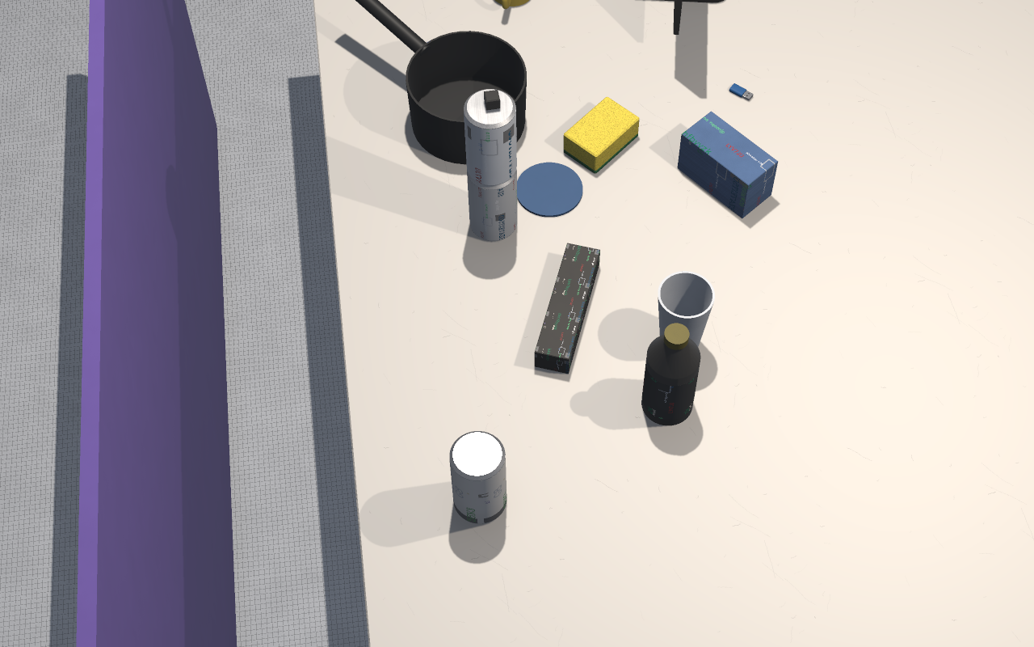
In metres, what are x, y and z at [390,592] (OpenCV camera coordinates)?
(-0.151, 0.321, 1.889)

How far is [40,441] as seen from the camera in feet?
9.412

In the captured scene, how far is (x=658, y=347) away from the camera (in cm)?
191.4

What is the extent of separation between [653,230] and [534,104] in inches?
11.06

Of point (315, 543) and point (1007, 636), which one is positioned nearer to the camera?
point (1007, 636)

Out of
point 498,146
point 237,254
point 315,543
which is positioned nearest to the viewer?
point 498,146

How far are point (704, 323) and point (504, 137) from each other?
1.131 feet

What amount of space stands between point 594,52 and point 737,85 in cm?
22.0

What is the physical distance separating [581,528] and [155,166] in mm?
899

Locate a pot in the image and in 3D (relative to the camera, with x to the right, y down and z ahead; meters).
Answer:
(453, 81), at (-0.093, -0.357, 2.327)

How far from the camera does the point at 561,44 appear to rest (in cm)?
237.0

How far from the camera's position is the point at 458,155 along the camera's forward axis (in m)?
2.231

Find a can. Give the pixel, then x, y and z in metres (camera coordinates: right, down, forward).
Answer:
(493, 209), at (-0.032, -0.152, 2.107)

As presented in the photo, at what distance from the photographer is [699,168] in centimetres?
219.5

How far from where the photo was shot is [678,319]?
1.969 metres

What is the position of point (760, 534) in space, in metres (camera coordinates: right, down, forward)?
(0.297, 0.257, 1.927)

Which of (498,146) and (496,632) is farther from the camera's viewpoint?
(498,146)

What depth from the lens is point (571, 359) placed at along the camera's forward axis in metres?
2.051

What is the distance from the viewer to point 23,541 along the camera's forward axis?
275.9 cm
